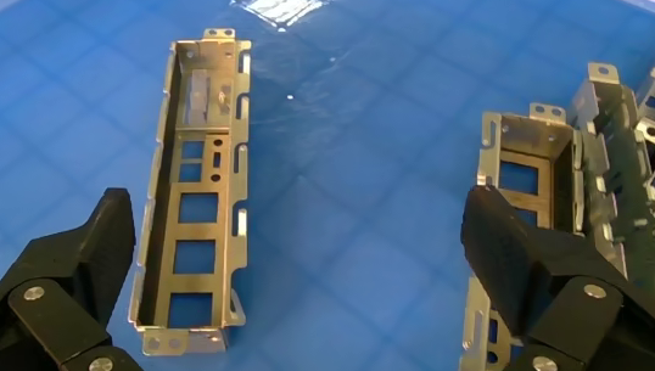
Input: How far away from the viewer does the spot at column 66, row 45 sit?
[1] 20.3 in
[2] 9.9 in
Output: [2]
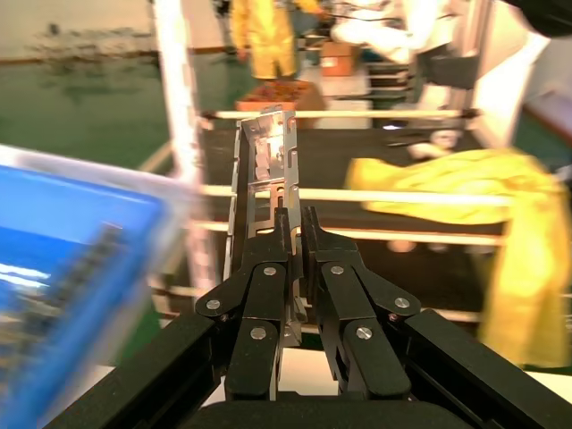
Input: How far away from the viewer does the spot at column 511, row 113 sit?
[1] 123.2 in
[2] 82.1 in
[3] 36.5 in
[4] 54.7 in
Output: [2]
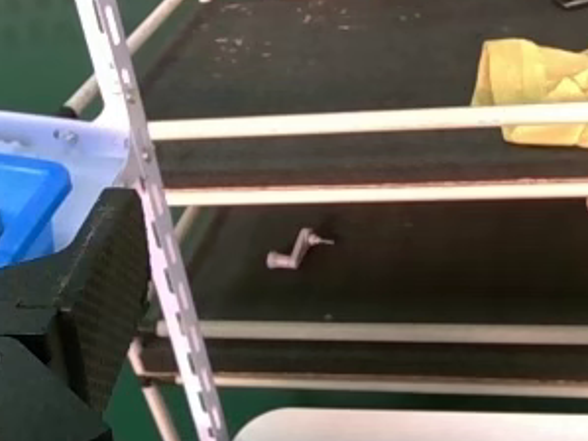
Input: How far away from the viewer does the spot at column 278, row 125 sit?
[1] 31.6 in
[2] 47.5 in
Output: [2]
